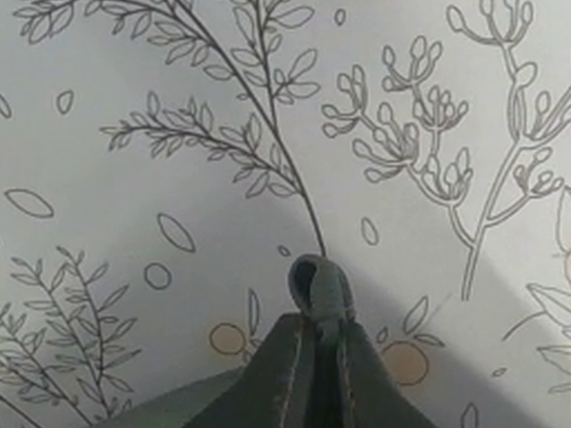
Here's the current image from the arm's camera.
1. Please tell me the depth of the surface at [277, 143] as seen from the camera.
189 mm
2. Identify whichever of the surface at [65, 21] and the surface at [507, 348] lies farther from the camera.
the surface at [507, 348]
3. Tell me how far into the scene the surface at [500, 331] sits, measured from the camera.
206 mm
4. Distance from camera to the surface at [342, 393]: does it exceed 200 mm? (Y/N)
N
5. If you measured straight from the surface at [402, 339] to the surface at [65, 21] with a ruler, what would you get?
103 mm
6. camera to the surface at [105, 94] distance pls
184 mm
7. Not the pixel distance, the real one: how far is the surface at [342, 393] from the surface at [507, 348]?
110 mm
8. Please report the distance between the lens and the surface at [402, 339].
206 mm
